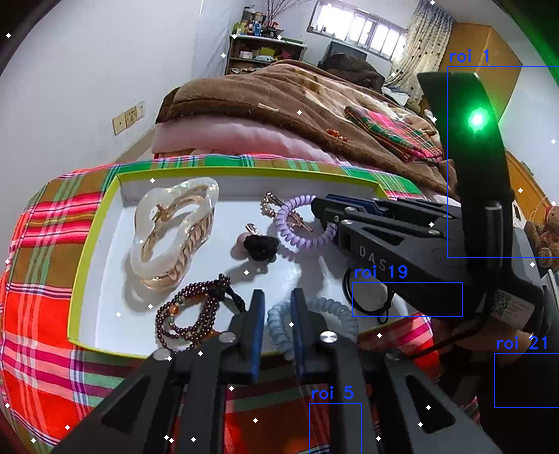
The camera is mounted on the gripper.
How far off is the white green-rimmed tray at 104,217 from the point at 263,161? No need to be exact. The distance separating the point at 263,161 and the white green-rimmed tray at 104,217 is roughly 7 in.
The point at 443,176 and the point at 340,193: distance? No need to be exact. Measured point to point, the point at 443,176 and the point at 340,193 are 27 in apart.
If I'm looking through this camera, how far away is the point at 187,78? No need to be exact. The camera is separated from the point at 187,78 by 43 in.
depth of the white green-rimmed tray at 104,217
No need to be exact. The range from the camera to the white green-rimmed tray at 104,217 is 5 in.
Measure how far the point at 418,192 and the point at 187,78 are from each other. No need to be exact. Between the point at 418,192 and the point at 187,78, the distance is 62 in.
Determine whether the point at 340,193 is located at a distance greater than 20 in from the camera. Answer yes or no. No
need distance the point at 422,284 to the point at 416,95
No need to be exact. The point at 422,284 and the point at 416,95 sit about 110 in from each other.
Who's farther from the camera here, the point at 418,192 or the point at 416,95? For the point at 418,192 versus the point at 416,95, the deeper object is the point at 416,95.
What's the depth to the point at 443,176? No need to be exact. Relative to the camera, the point at 443,176 sits at a depth of 23 in.
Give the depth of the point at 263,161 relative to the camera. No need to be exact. The range from the camera to the point at 263,161 is 10 in.
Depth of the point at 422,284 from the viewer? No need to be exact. The point at 422,284 has a depth from the camera of 3 in.
